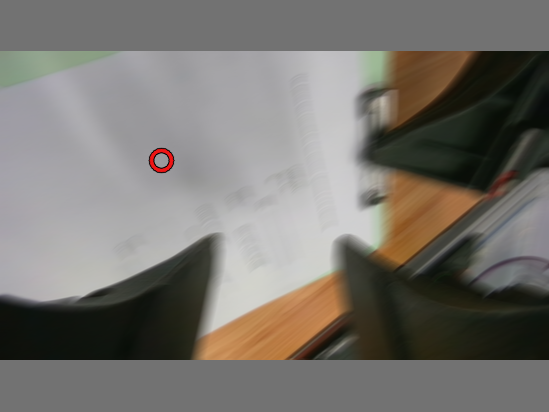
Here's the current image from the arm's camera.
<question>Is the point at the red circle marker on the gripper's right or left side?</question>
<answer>Left</answer>
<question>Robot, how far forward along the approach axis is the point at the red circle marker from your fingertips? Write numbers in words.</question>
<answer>Six centimetres</answer>
